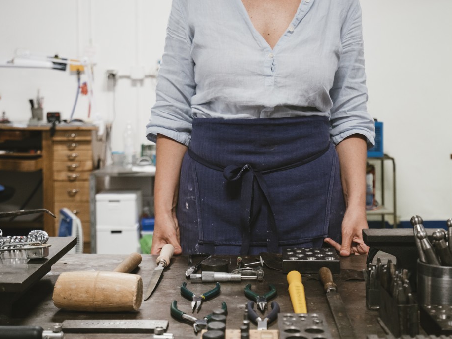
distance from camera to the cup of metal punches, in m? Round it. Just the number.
1.18
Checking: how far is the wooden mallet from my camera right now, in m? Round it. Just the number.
1.20
